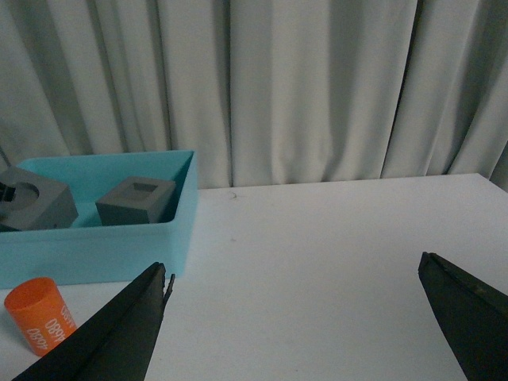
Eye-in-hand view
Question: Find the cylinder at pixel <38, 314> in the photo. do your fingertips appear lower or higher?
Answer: higher

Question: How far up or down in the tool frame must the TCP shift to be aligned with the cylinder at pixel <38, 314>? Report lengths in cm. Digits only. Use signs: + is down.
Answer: +20.6

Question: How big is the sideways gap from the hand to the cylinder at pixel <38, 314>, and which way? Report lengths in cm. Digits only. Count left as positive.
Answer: +23.6

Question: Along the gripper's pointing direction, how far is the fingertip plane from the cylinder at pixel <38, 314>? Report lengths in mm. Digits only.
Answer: 146

